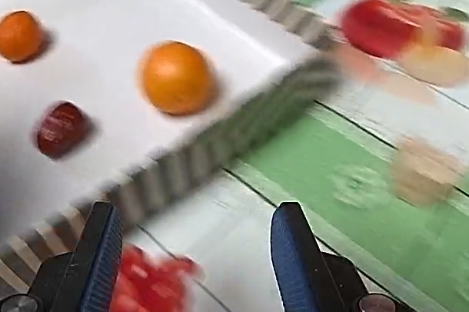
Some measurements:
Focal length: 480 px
Suppose the orange at (177, 80) and the red date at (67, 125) trade spots. Would the orange at (177, 80) then be the one farther left in the image?
Answer:
yes
Numbering the items starting from the image's left edge, which gets number 1, the red date or the orange at (177, 80)?
Answer:
the red date
